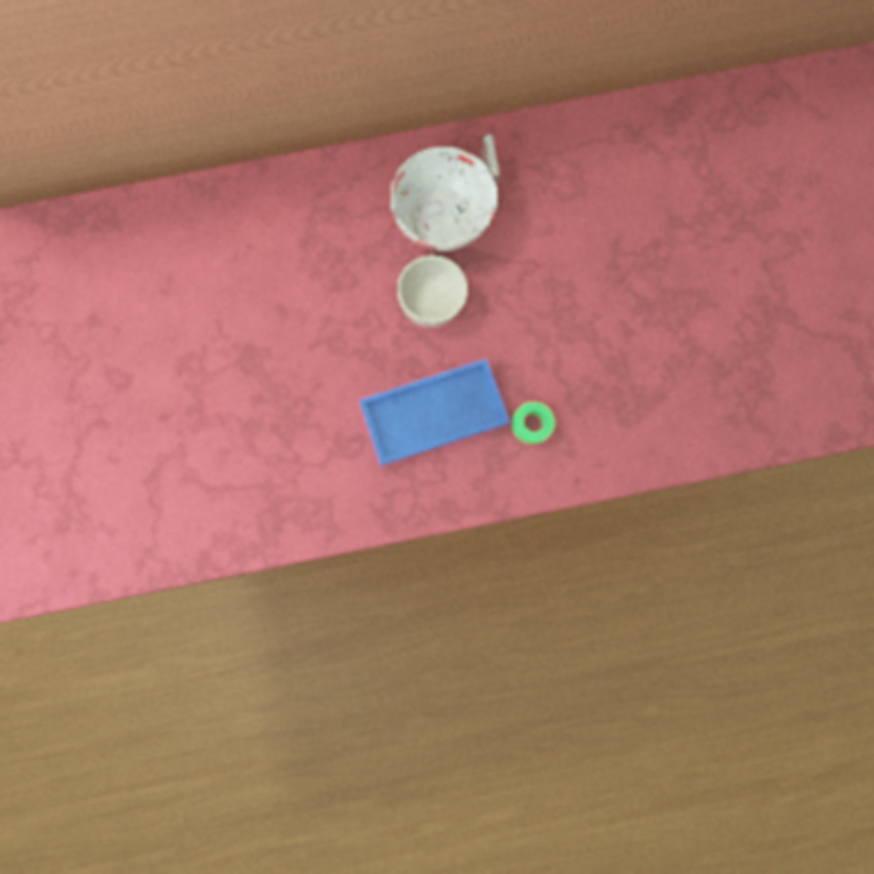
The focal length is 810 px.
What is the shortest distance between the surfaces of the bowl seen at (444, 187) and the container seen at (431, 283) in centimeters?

1

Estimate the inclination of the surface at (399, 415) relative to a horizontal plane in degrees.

0

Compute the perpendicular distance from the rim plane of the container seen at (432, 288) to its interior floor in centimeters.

4

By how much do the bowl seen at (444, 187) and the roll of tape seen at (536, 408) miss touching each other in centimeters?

25

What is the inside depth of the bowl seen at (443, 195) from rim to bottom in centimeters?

6

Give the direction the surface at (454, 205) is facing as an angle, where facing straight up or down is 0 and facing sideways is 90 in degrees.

1

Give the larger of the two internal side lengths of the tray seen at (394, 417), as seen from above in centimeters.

18

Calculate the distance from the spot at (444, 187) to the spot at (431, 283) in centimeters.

16

